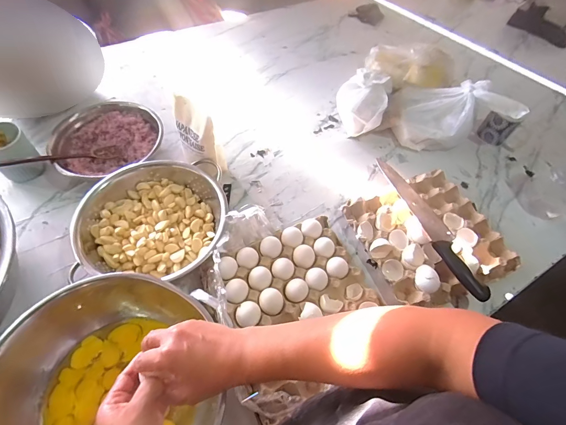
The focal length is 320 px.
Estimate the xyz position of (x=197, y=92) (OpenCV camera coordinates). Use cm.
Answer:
(-25.6, -36.0, 94.8)

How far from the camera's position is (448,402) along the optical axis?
0.707 ft

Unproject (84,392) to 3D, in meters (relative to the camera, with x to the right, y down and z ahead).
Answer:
(-0.304, 0.275, 0.486)

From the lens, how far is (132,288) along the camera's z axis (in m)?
0.499

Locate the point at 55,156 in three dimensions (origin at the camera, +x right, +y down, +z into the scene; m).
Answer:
(-0.503, -0.125, 0.702)

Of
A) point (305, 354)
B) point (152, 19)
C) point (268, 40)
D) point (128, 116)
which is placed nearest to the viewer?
point (305, 354)

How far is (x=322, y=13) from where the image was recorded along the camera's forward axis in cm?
118.8

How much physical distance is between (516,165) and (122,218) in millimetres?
957

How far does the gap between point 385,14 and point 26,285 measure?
56.09 inches

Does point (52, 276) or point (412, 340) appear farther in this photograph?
point (52, 276)

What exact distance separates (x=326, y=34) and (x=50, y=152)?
952mm

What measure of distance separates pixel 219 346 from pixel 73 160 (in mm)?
620

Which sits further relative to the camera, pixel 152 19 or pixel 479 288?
pixel 152 19

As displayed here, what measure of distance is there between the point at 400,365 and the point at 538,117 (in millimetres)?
991

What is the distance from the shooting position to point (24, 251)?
61.3cm

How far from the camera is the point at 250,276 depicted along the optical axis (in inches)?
22.36

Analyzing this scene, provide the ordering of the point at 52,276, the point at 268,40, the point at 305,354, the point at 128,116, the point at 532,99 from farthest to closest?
1. the point at 268,40
2. the point at 532,99
3. the point at 128,116
4. the point at 52,276
5. the point at 305,354

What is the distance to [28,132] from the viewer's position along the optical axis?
0.800 meters

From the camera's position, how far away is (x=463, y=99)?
786 mm

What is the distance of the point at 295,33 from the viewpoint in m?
1.128

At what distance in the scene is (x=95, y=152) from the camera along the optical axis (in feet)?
2.463

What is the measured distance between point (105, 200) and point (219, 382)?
47.2cm

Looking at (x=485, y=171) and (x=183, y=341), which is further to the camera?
(x=485, y=171)
